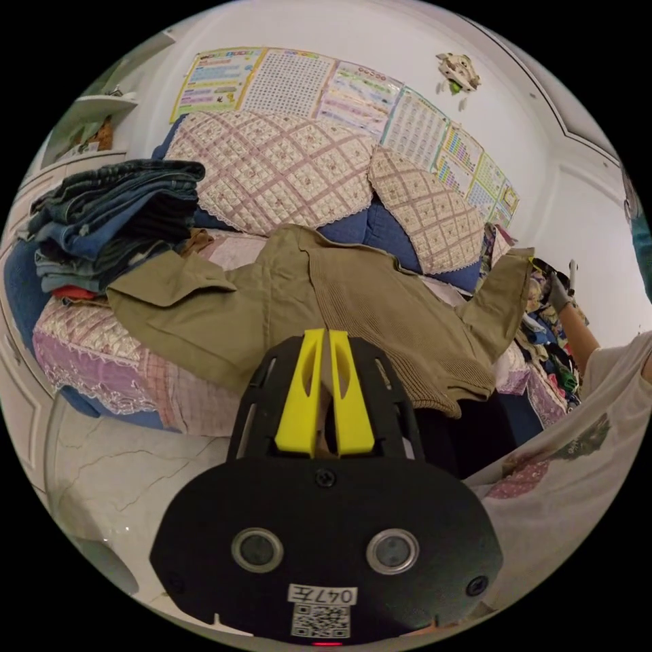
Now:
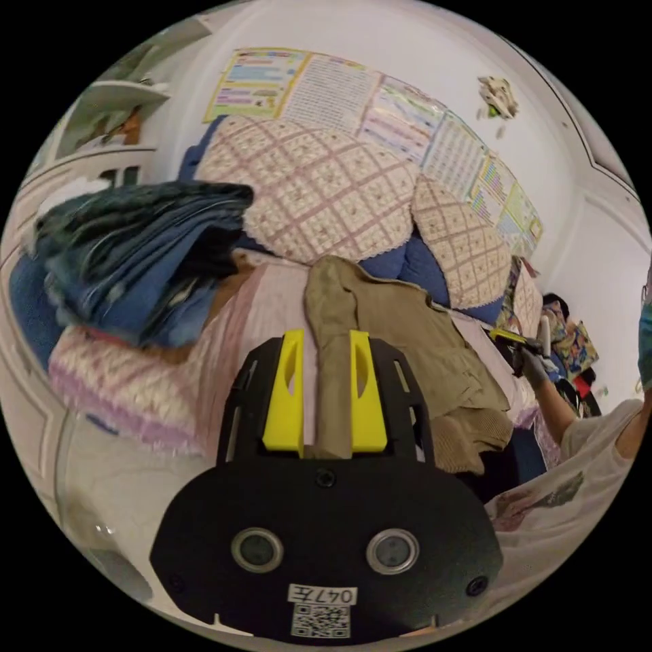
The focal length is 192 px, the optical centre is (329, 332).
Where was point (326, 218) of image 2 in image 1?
[281, 190]
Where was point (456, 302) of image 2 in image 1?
[427, 267]
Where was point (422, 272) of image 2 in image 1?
[386, 237]
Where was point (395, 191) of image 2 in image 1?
[350, 161]
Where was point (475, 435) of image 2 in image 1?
[451, 379]
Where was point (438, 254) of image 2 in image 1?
[401, 218]
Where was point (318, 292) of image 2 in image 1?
[270, 253]
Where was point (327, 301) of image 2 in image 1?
[278, 258]
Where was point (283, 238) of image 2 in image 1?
[241, 213]
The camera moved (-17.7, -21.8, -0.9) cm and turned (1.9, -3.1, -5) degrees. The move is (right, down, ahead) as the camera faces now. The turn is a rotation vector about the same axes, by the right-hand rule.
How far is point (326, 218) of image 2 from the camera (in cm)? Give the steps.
Match in image 1: (281, 190)
Lens distortion: too large to triangulate
Estimated depth: about 120.3 cm
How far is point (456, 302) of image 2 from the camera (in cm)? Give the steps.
Match in image 1: (427, 267)
Lens distortion: too large to triangulate
Estimated depth: about 178.3 cm
